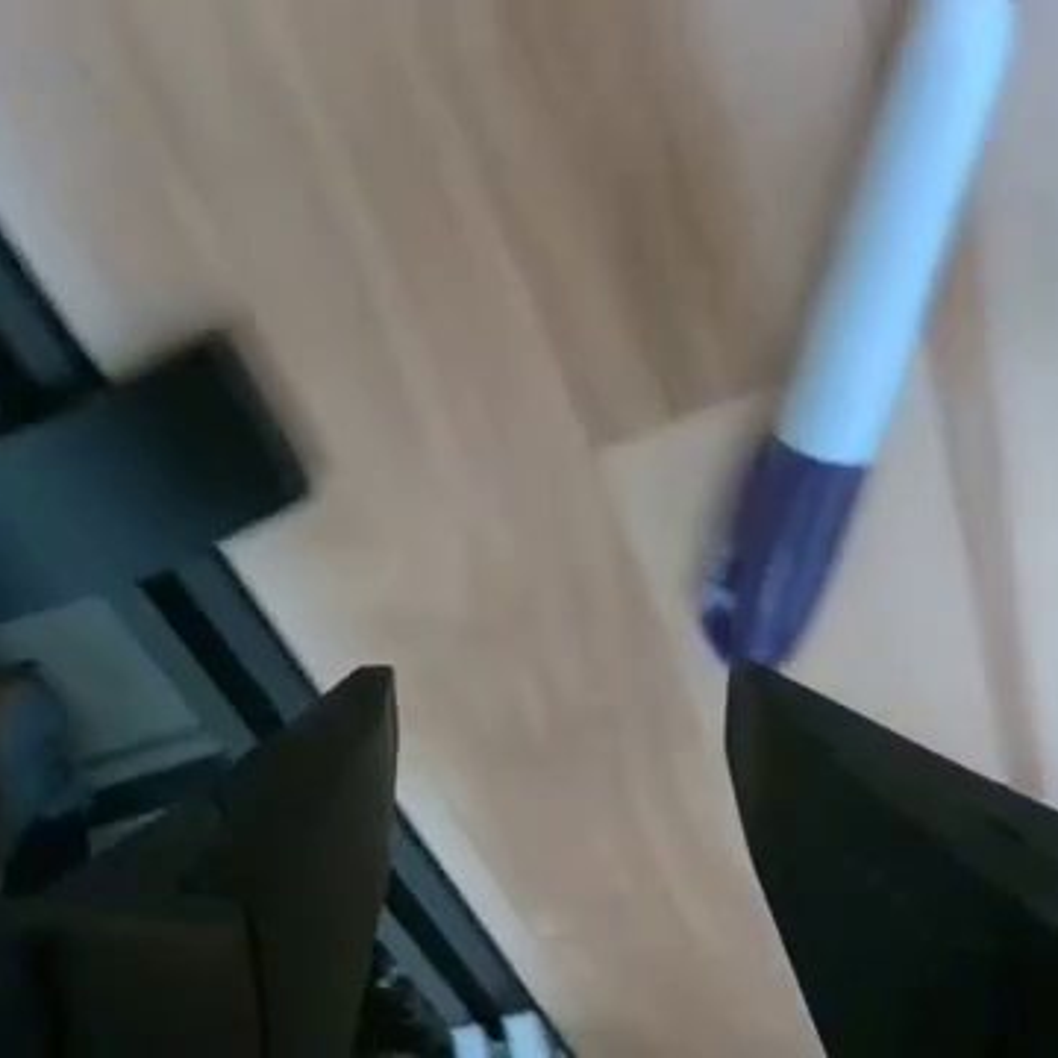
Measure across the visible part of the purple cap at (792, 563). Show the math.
Real span ≈ 1.3 cm
Edge pixels: (730, 541), (827, 576)
Span in the image = sqrt((827 - 730)^2 + (576 - 541)^2) = 103 px
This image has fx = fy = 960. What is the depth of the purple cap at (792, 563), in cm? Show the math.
Depth = focal length * real span / span in the image = 960 * 1.3 / 103 = 12.1 cm
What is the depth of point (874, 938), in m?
0.074
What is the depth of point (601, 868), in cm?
17.1
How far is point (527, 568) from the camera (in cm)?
13.6
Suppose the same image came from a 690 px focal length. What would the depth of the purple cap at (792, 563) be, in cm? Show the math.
Depth = focal length * real span / span in the image = 690 * 1.3 / 103 = 8.7 cm
